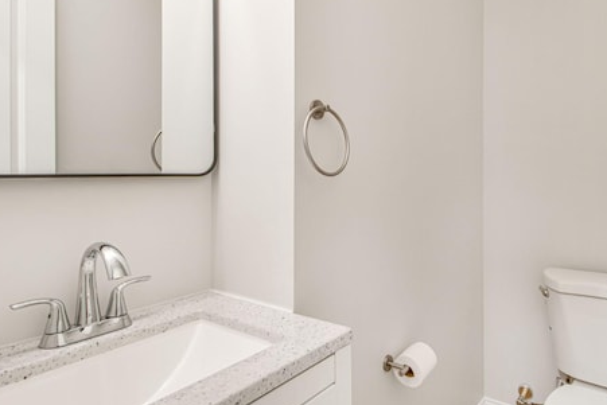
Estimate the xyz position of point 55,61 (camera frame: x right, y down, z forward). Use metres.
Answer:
(-0.48, -0.28, 0.86)

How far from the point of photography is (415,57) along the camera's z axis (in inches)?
53.1

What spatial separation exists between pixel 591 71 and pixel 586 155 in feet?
1.15

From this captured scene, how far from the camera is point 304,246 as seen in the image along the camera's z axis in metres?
0.96

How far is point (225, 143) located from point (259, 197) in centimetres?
19

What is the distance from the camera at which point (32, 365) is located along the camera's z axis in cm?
74

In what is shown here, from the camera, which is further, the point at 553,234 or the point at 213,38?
the point at 553,234

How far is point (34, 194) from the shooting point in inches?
33.0

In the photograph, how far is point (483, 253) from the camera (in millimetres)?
1929

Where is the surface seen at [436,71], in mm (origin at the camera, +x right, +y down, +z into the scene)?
(500, -488, 1482)

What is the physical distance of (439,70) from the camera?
1.50 meters

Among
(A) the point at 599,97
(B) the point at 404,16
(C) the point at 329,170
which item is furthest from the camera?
(A) the point at 599,97

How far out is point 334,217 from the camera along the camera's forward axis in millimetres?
1047

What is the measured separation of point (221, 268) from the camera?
1.11 m

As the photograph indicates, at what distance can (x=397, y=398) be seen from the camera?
1.30 metres

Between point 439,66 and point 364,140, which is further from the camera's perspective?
point 439,66

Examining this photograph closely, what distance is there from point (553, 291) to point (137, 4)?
1677 millimetres

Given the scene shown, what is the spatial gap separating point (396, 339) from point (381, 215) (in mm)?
396

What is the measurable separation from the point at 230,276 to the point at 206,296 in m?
0.08

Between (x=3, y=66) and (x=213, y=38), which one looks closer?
(x=3, y=66)

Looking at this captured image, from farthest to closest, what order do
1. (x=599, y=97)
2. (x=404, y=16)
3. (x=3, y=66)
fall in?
(x=599, y=97) > (x=404, y=16) > (x=3, y=66)

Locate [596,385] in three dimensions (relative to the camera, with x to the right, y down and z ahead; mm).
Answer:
(1093, 682, 1469)

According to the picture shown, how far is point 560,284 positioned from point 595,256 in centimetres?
26
